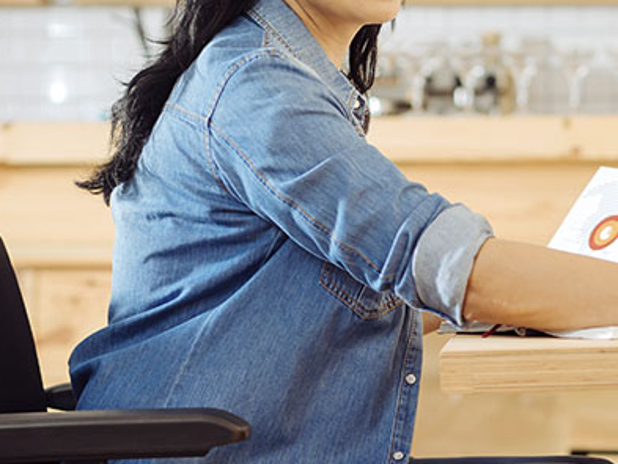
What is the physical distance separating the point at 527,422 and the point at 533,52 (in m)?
1.50

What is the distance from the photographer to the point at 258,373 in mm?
1248

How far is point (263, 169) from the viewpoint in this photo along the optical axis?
3.94ft

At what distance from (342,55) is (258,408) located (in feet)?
1.33

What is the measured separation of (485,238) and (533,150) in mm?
1810

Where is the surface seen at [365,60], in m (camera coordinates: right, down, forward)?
(0.06, -0.19, 1.69)

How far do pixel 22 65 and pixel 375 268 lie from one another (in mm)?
3509

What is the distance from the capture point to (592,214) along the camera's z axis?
140cm

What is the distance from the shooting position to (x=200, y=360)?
1264mm

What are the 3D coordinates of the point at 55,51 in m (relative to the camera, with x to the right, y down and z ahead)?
(-0.74, -0.54, 4.49)

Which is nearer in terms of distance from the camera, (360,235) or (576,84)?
(360,235)

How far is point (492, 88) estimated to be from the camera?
12.4 feet

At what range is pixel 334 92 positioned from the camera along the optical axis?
4.35 feet

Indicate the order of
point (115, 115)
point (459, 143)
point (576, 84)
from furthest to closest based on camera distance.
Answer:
point (576, 84), point (459, 143), point (115, 115)

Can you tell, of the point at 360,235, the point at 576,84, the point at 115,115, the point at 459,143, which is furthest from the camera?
the point at 576,84

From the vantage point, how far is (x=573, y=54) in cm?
413

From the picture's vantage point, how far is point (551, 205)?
296 cm

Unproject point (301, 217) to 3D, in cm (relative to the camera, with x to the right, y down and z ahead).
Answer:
(-1, -1, 118)

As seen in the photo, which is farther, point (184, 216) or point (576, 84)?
point (576, 84)

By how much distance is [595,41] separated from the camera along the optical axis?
4.26m

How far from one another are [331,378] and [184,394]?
0.12m

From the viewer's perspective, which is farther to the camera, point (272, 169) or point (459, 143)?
point (459, 143)

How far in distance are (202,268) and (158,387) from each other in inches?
4.3
